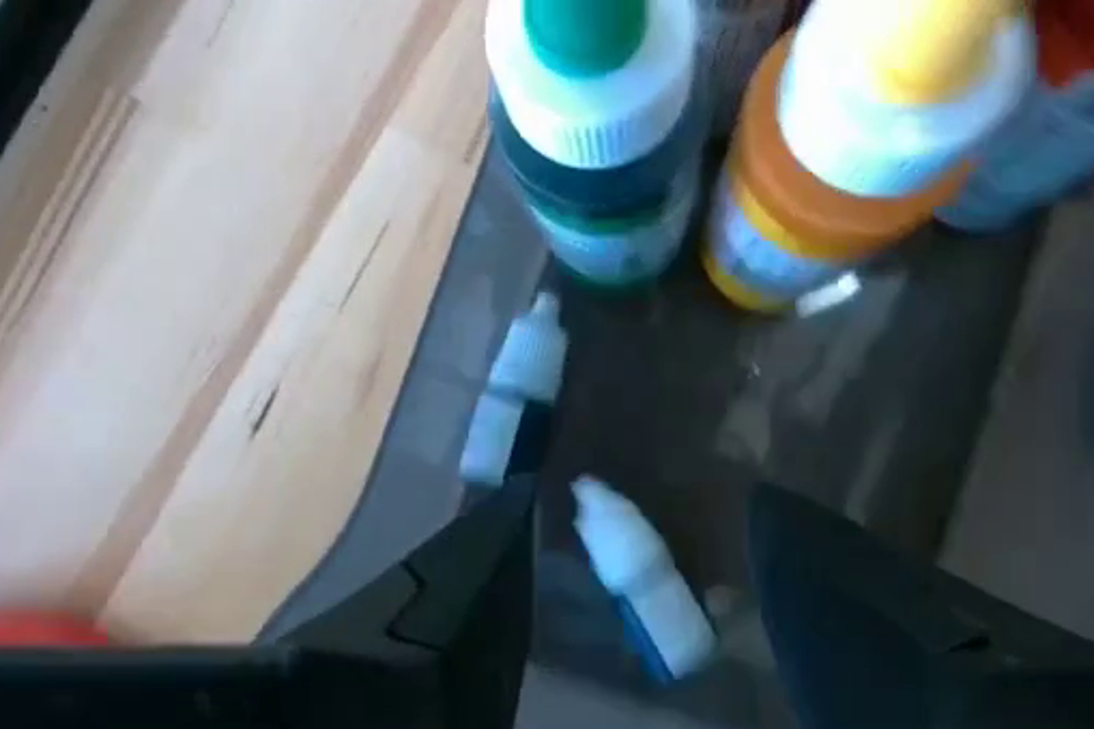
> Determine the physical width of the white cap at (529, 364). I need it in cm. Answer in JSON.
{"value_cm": 1.5}
